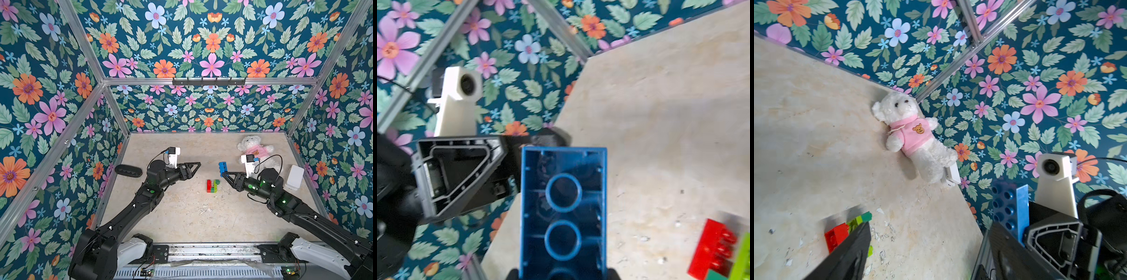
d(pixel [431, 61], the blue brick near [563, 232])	68.8 centimetres
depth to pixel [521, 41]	79.1 centimetres
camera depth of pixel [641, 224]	36.4 centimetres
